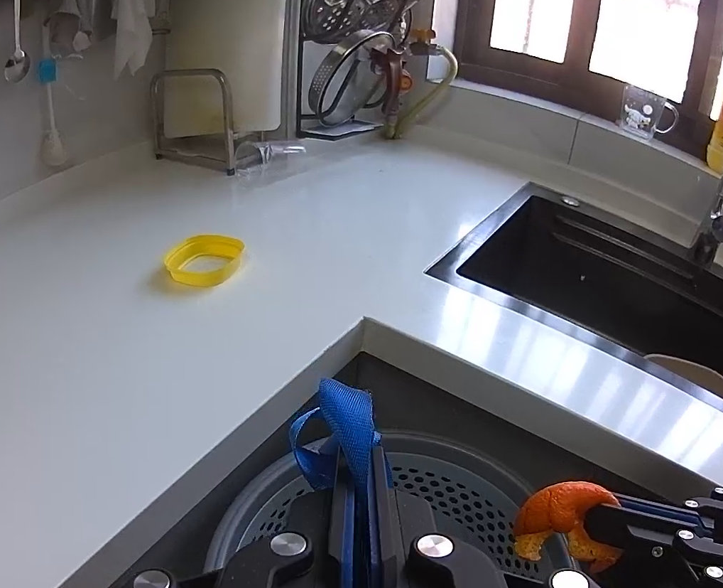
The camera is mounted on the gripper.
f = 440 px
<question>how far away is the black sink at pixel x=630, y=294 from the camera in this shot
[centimeters]
Not visible? Then just say "None".</question>
<answer>64.5cm</answer>
<question>What is the distance between the spot at pixel x=615, y=121 and the grey perforated waste basket at pixel x=451, y=492, measured point to point? [centimeters]
Not visible? Then just say "None".</question>
<answer>79.8cm</answer>
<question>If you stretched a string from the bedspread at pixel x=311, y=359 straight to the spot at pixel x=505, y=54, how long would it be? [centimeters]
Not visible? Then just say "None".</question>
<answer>None</answer>
<question>Say how much deeper the spot at pixel x=471, y=505 sits than the white L-shaped counter at pixel x=40, y=371. [centimeters]
Not visible? Then just say "None".</question>
<answer>7.1cm</answer>
<question>From this vantage point, how far off is the blue strap? [centimeters]
Not visible? Then just say "None".</question>
<answer>10.7cm</answer>
